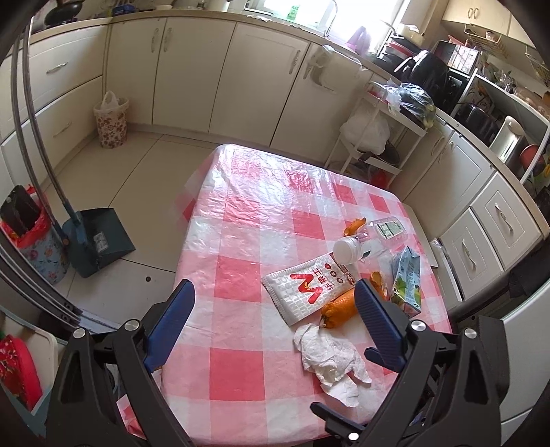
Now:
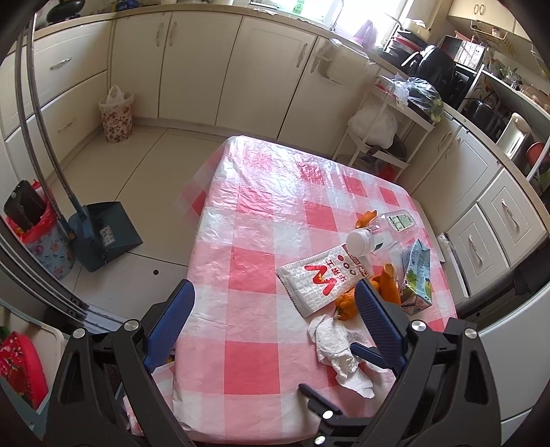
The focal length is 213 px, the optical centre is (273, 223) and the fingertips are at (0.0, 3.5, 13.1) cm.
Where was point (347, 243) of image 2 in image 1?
[334, 252]
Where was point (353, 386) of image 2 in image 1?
[337, 395]
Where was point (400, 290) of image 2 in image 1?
[389, 298]
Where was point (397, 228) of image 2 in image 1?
[385, 236]
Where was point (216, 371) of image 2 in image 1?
[202, 378]
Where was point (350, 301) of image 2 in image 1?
[336, 309]
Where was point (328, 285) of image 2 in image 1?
[314, 293]
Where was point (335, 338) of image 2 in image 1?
[321, 347]
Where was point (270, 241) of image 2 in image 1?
[256, 250]
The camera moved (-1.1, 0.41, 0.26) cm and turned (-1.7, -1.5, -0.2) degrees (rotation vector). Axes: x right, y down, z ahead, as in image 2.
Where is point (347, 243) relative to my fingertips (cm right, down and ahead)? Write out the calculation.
Match in image 1: (334, 252)
Lens distortion: small
With the camera's turn undone = (334, 252) rotated by (1.7, 1.5, 0.2) degrees = (340, 246)
Disparity in x = 340 - 347 = -7 px, too small to triangulate
Estimated depth: about 30.3 cm
Right of the camera: about 11.0 cm
Down from the camera: about 3.1 cm
From the fingertips = (right, down, depth) - fingertips = (11.0, 3.1, 30.3) - (0.0, 3.5, 13.1) = (11.0, -0.4, 17.2) cm
Is that point where the fingertips would close? no
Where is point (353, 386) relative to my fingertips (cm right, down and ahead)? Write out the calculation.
Match in image 1: (337, 395)
Lens distortion: too large to triangulate
Estimated depth: about 16.8 cm
Right of the camera: about 8.7 cm
Down from the camera: about 17.8 cm
From the fingertips = (right, down, depth) - fingertips = (8.7, 17.8, 16.8) - (0.0, 3.5, 13.1) = (8.7, 14.3, 3.7) cm
Is that point where the fingertips would close? no
